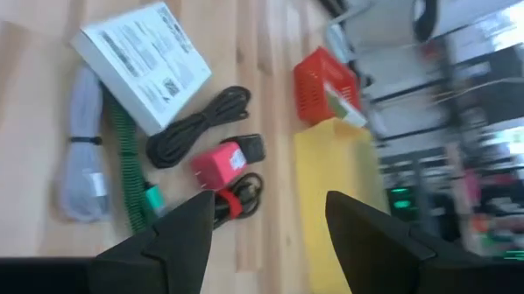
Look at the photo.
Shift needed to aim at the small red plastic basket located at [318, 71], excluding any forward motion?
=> Right 100 mm, then up 19 mm.
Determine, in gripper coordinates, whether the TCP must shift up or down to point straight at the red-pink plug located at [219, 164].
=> Down.
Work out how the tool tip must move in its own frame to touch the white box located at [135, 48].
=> Left 94 mm, then up 54 mm, then forward 134 mm.
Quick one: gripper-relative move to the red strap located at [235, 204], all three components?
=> Left 20 mm, then down 88 mm, then forward 144 mm.
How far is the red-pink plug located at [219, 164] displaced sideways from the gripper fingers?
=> Left 34 mm.
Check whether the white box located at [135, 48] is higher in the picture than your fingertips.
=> Yes.
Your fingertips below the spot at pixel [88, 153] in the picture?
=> Yes.
